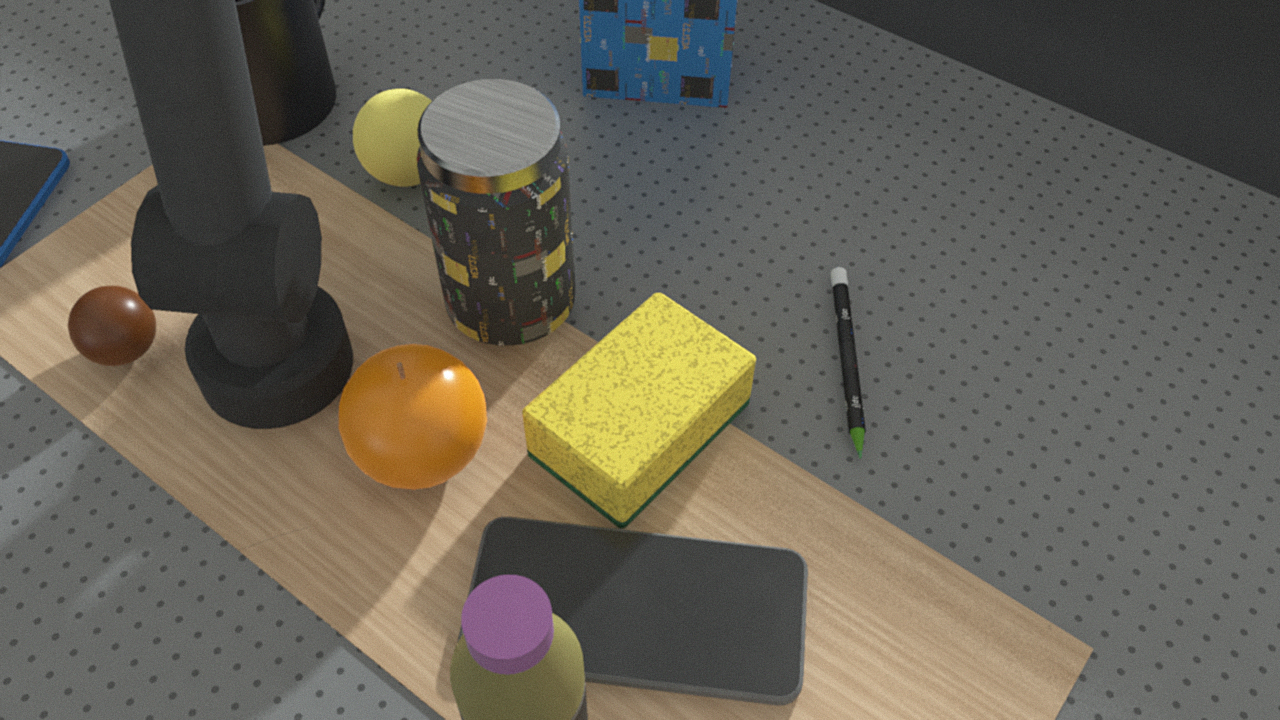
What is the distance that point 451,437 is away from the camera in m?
0.538

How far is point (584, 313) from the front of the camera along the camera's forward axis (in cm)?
64.8

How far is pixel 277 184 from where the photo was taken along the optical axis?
0.704 m

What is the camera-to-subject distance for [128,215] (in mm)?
688

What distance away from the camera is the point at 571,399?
22.09 inches

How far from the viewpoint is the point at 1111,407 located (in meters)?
0.613

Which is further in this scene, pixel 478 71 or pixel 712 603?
pixel 478 71

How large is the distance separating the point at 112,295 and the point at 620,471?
0.284 m

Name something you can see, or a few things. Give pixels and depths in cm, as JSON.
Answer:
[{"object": "ball", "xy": [111, 325], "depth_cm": 59.1}]

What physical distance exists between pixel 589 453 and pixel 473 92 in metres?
0.183

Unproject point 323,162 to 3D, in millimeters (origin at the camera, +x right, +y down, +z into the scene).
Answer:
(-197, -123, 718)

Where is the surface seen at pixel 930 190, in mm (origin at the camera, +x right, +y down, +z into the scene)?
(178, -104, 708)

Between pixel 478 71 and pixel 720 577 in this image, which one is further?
pixel 478 71

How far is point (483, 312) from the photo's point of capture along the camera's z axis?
603 mm

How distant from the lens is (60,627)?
1.751 ft

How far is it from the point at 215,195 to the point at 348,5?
361 mm

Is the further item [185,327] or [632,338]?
[185,327]

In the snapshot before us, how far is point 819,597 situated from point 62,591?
1.172 ft
